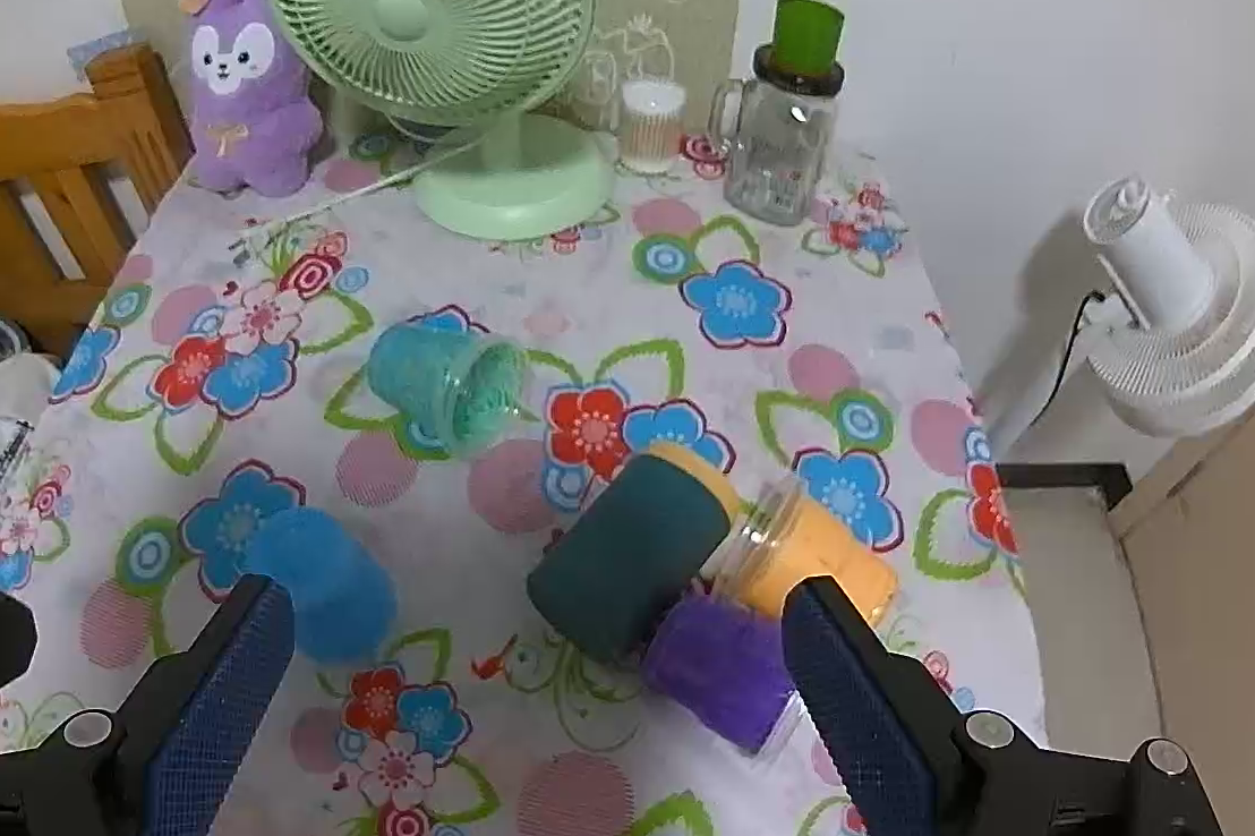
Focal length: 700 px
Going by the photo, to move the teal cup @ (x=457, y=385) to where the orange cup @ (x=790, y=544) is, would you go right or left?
right
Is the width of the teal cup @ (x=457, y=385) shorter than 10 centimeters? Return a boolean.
True
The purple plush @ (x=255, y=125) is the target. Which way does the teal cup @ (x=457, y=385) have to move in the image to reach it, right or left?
left
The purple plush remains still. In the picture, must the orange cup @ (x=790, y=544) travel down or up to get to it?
up
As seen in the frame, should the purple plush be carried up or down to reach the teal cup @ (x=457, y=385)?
down
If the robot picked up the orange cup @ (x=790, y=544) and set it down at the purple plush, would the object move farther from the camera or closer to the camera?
farther
